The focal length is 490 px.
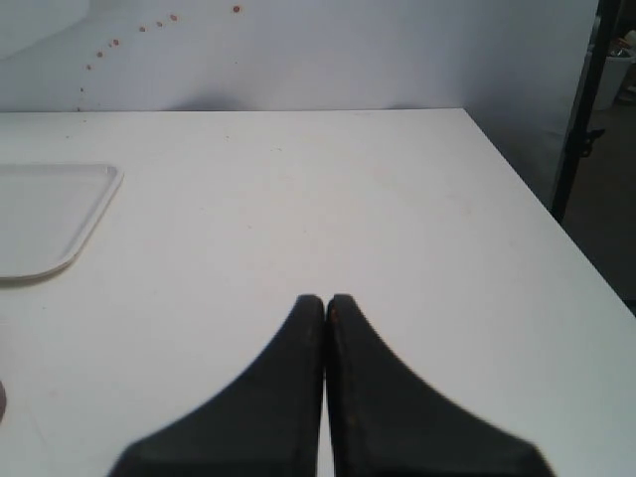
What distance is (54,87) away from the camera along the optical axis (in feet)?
2.23

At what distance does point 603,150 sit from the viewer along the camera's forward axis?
2536 mm

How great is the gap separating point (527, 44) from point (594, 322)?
0.44 meters

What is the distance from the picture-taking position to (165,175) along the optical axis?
1.781ft

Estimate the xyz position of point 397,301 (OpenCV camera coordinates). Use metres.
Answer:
(0.062, 0.065, 0.380)

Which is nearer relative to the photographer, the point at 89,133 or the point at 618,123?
the point at 89,133

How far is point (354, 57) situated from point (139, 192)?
1.151ft

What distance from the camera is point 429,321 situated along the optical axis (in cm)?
36.3

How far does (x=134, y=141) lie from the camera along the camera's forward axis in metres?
0.62

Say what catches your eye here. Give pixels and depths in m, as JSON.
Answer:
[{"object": "dark stand", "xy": [581, 110], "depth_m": 0.732}, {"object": "white tray", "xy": [80, 239], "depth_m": 0.427}]

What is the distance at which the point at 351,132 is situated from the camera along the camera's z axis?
2.138ft

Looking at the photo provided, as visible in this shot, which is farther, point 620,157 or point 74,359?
point 620,157

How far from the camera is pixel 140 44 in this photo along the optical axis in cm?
65.5

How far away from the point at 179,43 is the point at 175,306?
16.67 inches

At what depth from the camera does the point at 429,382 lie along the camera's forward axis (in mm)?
318

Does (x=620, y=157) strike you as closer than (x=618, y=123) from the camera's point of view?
Yes

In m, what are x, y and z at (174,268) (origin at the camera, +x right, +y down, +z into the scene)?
(-0.119, 0.042, 0.408)

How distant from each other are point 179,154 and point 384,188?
0.817 feet
